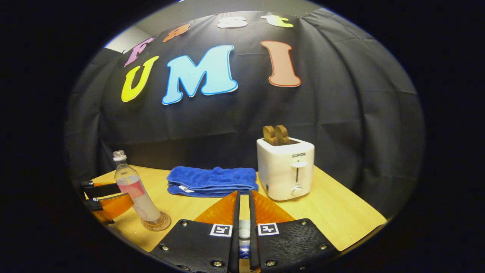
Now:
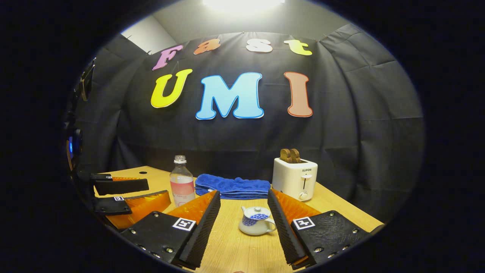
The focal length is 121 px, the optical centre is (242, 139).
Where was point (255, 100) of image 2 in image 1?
[226, 72]
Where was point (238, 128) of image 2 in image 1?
[210, 107]
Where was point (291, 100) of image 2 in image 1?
[272, 69]
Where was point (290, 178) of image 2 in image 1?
[277, 167]
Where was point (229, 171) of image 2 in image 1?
[209, 159]
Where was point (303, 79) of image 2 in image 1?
[285, 47]
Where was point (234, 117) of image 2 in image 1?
[203, 95]
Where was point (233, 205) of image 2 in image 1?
[207, 205]
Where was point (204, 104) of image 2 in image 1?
[170, 87]
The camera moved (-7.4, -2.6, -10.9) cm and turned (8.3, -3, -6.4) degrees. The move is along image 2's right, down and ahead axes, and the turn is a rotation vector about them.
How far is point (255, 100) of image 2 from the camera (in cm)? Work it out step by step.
Match in image 1: (226, 72)
Lens distortion: too large to triangulate
Depth by eye ≈ 57.5 cm
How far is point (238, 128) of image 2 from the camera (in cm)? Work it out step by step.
Match in image 1: (210, 107)
Lens distortion: too large to triangulate
Depth by eye ≈ 57.7 cm
